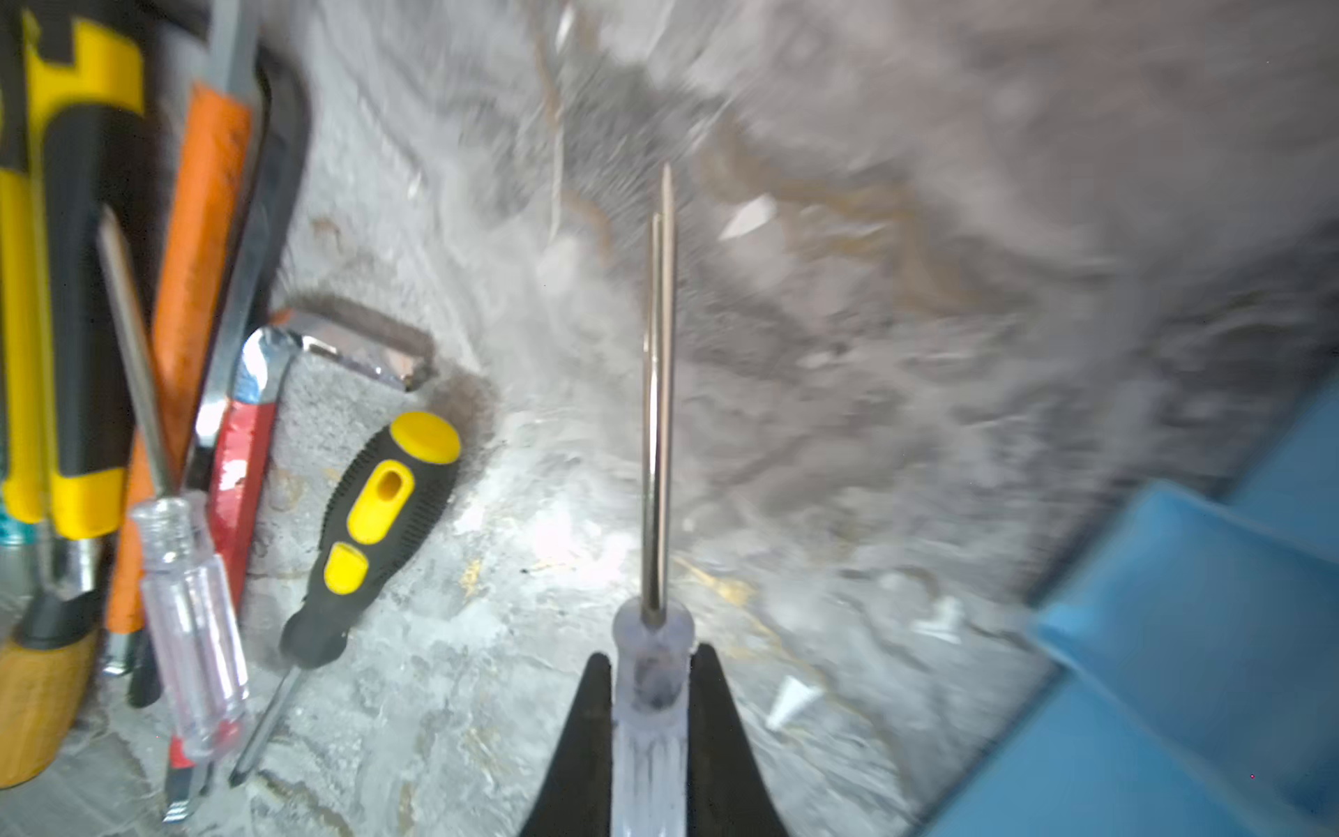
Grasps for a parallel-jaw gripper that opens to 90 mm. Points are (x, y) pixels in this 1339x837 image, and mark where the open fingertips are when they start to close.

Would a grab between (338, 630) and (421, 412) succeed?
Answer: No

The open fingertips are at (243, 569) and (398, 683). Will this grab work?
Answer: No

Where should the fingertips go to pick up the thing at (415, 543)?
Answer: [[310, 495], [446, 588]]

